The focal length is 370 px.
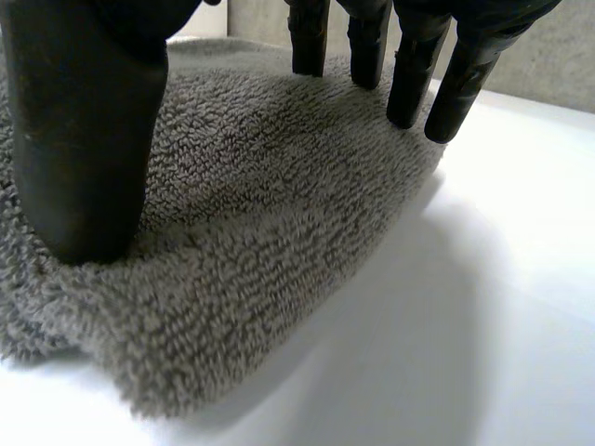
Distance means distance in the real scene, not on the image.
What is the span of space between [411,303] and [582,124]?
48.0 cm

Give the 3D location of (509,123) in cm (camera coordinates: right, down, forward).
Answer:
(25.4, -11.5, 43.0)

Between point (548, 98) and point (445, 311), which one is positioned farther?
point (548, 98)

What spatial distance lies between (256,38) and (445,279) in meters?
0.869

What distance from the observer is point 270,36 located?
2.775 feet

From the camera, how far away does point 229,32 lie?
91.8 centimetres

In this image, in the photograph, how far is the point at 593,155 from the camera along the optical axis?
1.153 feet

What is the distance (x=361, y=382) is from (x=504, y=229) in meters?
0.132

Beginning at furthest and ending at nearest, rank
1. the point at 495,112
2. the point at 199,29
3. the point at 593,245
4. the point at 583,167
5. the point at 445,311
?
the point at 199,29 → the point at 495,112 → the point at 583,167 → the point at 593,245 → the point at 445,311

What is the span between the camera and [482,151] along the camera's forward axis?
32.1 cm

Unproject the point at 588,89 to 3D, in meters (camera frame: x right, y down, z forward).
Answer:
(0.421, -0.186, 0.519)

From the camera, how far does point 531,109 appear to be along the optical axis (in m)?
0.512

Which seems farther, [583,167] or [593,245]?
[583,167]

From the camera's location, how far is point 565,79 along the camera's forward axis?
0.531 m

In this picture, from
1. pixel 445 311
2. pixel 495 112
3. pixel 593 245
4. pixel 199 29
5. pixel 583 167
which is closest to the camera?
pixel 445 311

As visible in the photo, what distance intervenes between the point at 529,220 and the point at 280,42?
763mm

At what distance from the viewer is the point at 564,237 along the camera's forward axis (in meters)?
0.196

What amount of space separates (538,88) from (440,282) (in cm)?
55.8

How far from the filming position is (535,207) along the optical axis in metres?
0.229

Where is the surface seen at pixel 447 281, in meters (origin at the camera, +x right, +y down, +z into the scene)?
(0.065, 0.026, 0.154)

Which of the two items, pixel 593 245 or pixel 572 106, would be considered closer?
pixel 593 245

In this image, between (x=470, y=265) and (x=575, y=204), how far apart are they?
0.136 m

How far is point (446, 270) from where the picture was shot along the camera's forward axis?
0.160m
